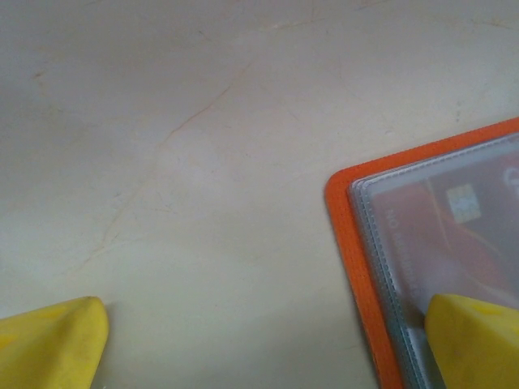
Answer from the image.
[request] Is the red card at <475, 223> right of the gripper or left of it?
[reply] Right
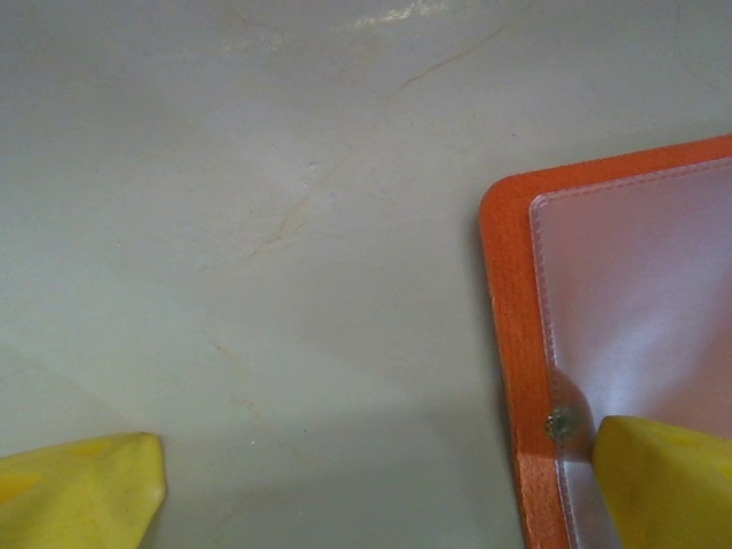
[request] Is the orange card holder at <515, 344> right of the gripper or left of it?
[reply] Right
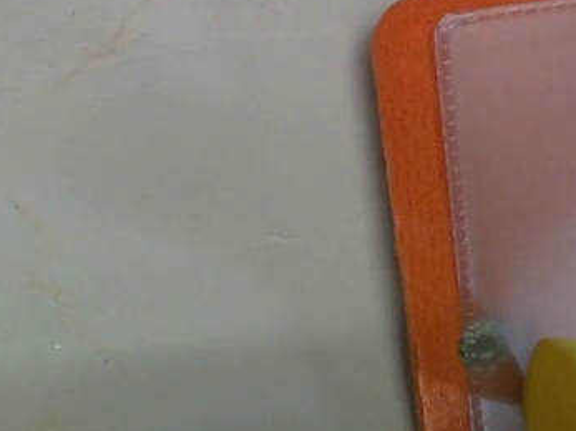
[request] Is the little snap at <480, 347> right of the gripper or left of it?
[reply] Right
